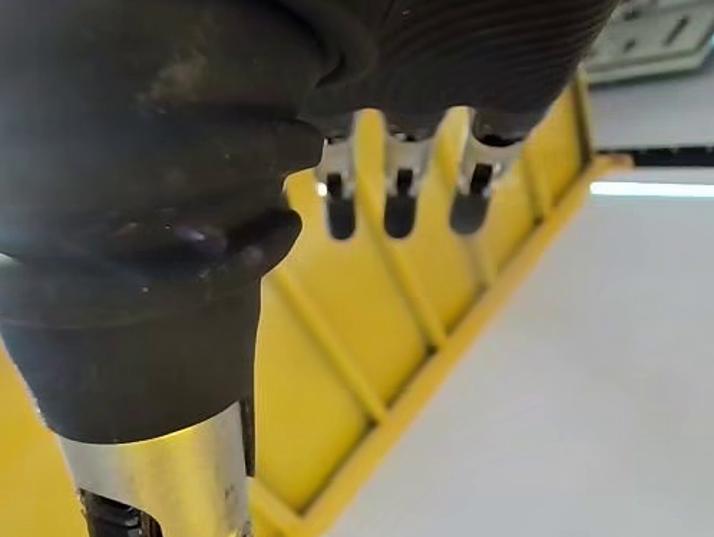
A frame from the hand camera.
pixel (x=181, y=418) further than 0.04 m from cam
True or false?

True

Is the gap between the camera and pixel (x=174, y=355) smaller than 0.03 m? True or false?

False

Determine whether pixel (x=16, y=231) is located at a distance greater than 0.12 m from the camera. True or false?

False

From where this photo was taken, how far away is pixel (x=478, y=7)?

0.071 m

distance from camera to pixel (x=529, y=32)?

0.077 m

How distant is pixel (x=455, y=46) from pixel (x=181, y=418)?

0.080 m

